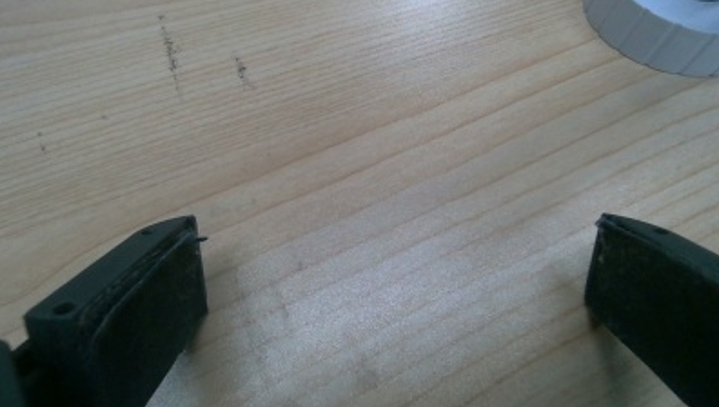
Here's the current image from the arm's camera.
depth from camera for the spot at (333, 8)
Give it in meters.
about 0.144 meters
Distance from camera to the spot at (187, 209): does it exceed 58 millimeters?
yes
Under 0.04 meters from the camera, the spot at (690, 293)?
no
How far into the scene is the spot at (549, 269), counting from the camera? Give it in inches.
about 3.9 inches
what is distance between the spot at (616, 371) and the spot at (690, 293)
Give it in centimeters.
about 3.5 centimeters
